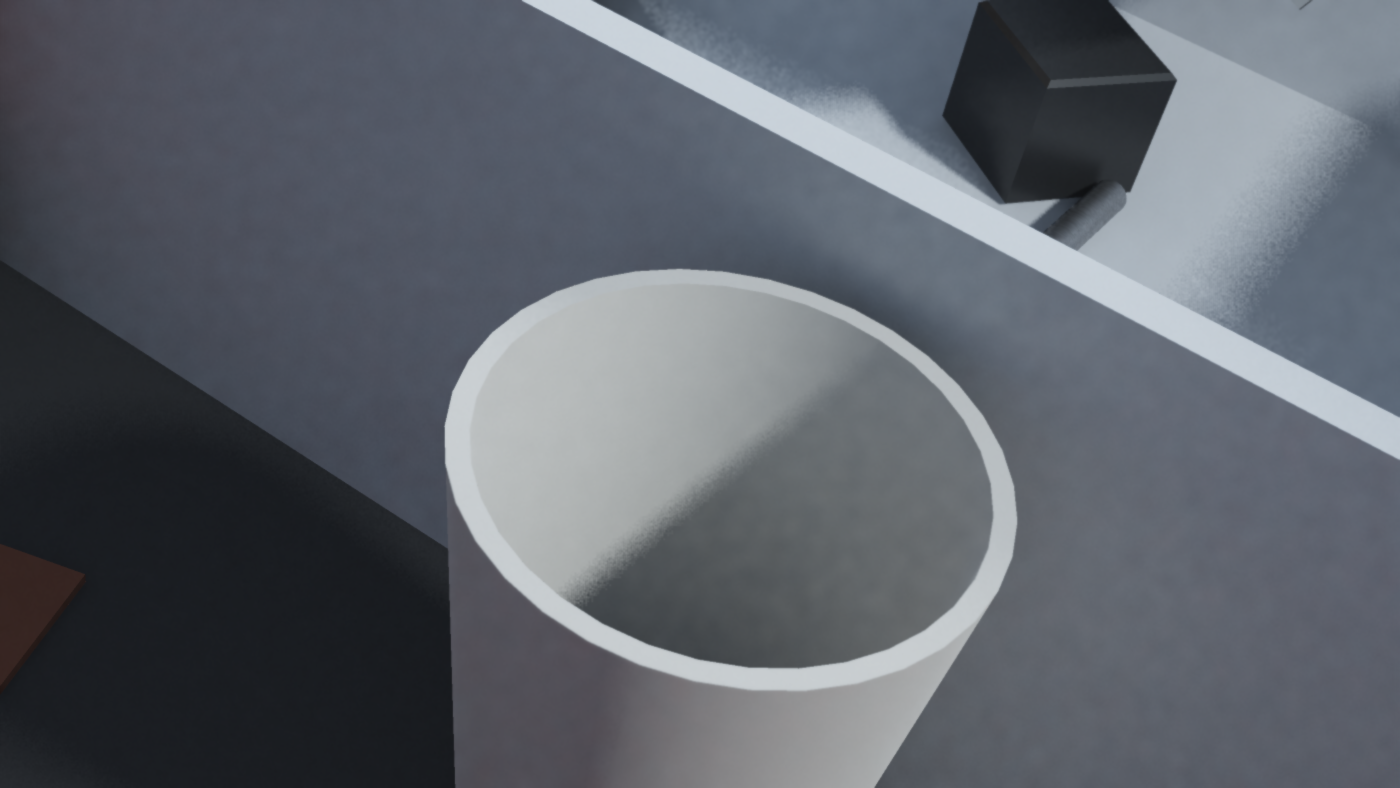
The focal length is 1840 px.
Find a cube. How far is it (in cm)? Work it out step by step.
Position in the image: (1056, 97)
Edges: (946, 102), (1167, 102)
Size in the image = 1167 - 946 = 221 px
True size ~ 5.6 cm
Distance from the camera = focal length * true size / size in the image = 1840 * 5.6 / 221 = 46.6 cm
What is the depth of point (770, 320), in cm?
25.4
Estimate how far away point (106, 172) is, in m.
0.344
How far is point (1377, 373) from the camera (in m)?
0.431
